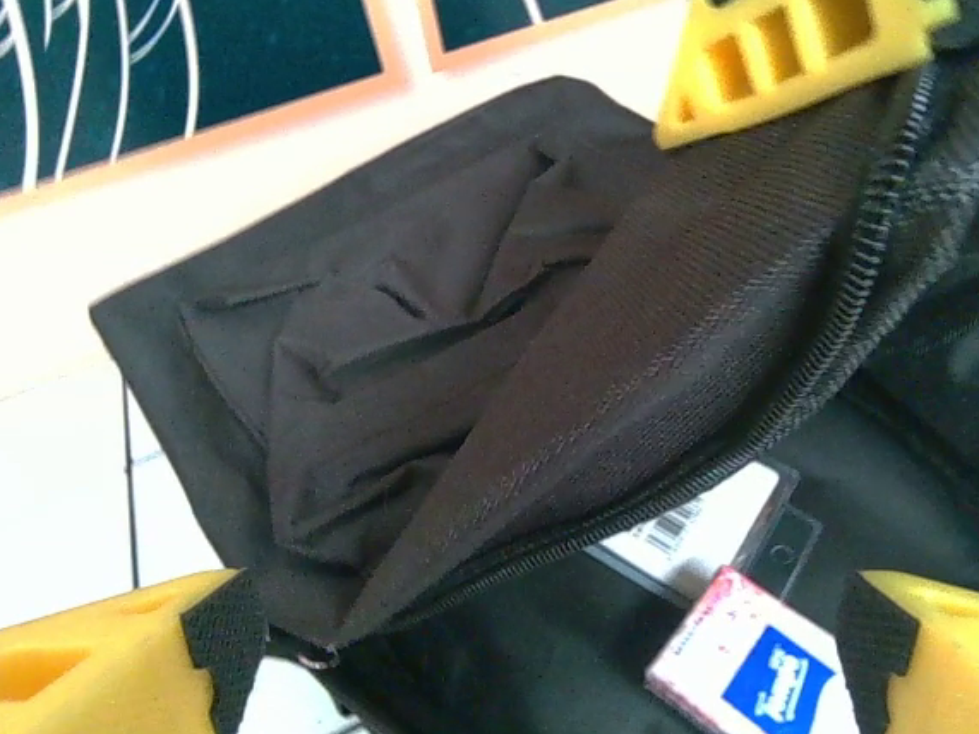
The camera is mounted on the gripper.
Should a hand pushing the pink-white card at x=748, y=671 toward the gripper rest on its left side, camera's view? no
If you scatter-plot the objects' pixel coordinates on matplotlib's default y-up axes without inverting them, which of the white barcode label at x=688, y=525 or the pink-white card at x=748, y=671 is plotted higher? the pink-white card
